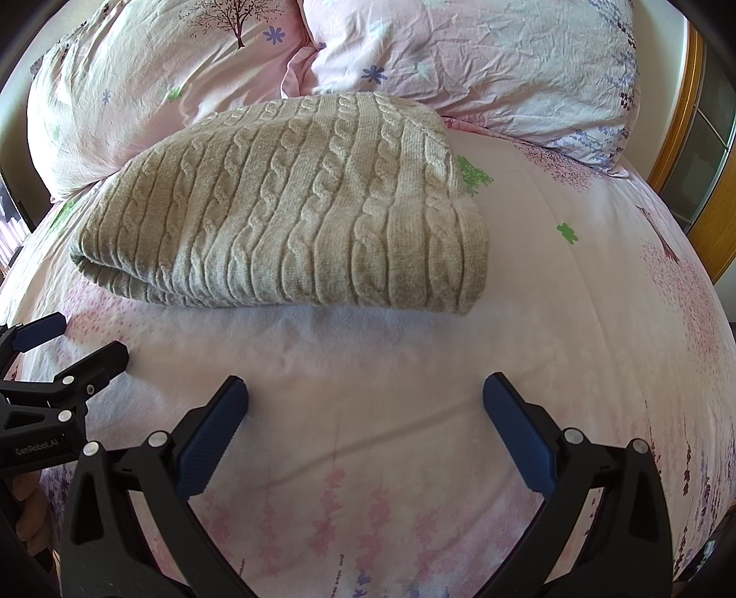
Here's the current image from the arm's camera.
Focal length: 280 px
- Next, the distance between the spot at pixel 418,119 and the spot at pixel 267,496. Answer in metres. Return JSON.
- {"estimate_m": 0.223}
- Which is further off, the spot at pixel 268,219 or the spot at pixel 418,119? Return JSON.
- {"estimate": "spot at pixel 418,119"}
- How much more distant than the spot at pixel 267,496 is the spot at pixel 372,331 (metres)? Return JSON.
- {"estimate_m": 0.042}
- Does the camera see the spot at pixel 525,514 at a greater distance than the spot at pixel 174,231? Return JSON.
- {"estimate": false}
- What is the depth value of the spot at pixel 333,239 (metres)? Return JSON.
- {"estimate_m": 0.105}
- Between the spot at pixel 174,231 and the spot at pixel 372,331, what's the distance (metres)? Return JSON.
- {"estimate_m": 0.113}
